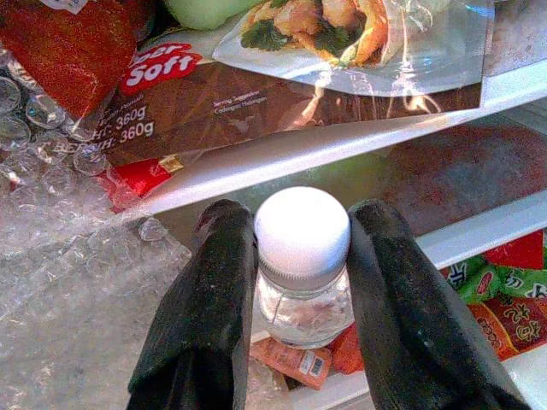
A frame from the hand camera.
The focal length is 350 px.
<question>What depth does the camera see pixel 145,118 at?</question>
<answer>156 mm</answer>
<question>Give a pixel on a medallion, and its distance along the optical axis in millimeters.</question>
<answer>can't see any medallion</answer>
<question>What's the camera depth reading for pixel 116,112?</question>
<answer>161 mm</answer>
